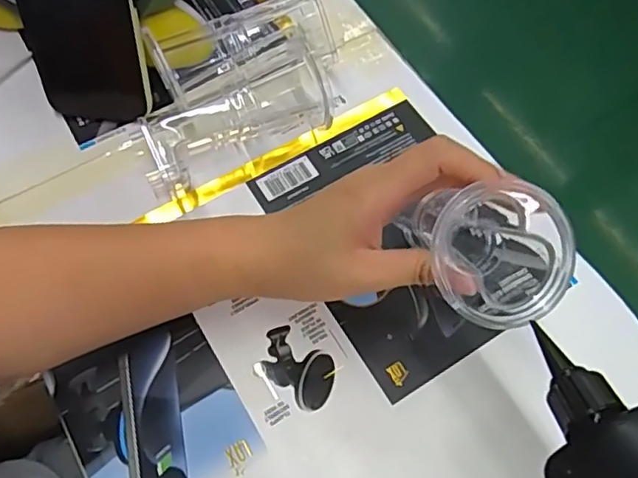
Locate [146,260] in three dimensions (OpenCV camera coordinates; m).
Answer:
(-0.093, 0.011, 0.317)

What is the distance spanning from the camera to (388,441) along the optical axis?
1.140 ft

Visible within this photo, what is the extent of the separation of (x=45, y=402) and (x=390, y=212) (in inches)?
15.91

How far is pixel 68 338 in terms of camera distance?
1.085ft

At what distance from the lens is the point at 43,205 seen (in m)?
0.41

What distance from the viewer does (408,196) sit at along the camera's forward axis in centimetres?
28.0

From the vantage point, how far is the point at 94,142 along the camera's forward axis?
0.43 meters

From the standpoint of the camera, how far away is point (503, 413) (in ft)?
1.14

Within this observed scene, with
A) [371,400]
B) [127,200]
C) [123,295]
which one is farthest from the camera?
[127,200]

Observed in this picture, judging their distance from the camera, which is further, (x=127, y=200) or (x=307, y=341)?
(x=127, y=200)

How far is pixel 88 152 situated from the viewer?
42.6cm

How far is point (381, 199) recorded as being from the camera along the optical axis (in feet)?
0.91

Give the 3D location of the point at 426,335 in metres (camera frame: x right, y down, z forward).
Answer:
(0.068, 0.061, 0.375)

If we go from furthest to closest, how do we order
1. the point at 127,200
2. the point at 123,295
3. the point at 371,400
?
the point at 127,200
the point at 371,400
the point at 123,295

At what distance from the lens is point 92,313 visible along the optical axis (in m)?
0.33

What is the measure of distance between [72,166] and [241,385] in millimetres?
203

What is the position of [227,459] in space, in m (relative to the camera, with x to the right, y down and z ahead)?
(-0.053, 0.129, 0.343)

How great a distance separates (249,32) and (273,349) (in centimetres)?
23.0

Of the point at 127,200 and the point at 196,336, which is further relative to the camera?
the point at 127,200

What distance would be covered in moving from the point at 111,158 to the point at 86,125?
3.5 cm

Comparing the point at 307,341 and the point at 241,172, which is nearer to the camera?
the point at 307,341

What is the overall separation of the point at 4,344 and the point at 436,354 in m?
0.25

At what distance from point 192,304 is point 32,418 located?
0.29 meters
